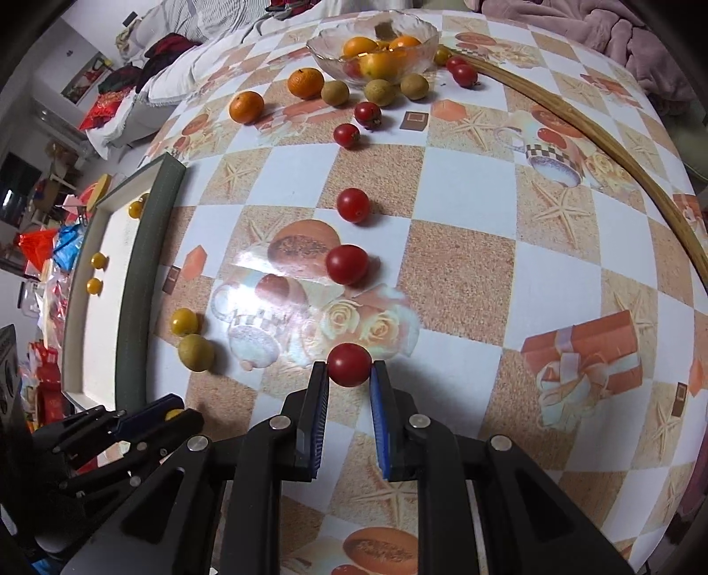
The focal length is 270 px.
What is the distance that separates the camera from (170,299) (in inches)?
8.09

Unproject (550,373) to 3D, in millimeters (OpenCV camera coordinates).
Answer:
(112, 40, 116)

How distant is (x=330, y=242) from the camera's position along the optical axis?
171 mm

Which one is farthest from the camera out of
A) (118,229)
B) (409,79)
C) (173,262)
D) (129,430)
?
(118,229)

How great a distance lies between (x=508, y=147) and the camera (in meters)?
0.15

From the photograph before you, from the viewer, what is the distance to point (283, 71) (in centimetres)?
25.3

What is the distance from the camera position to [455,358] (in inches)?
5.30

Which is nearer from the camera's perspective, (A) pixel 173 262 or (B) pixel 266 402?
(B) pixel 266 402

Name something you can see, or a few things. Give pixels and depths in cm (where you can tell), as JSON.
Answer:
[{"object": "glass bowl", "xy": [416, 32]}, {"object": "red tomato", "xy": [349, 366], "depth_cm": 11.5}]

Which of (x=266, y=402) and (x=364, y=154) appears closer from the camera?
(x=266, y=402)

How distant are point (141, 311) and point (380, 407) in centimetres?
23.9

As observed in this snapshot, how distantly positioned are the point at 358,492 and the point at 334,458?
0.084 ft

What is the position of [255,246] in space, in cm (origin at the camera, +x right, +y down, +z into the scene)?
(-6.7, -4.0, 18.8)

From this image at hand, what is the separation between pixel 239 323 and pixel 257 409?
60 millimetres

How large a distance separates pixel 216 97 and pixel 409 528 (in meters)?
0.52

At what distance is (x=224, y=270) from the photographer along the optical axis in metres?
0.19

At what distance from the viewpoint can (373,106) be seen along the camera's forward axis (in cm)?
16.7

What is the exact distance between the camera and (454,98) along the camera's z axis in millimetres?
173
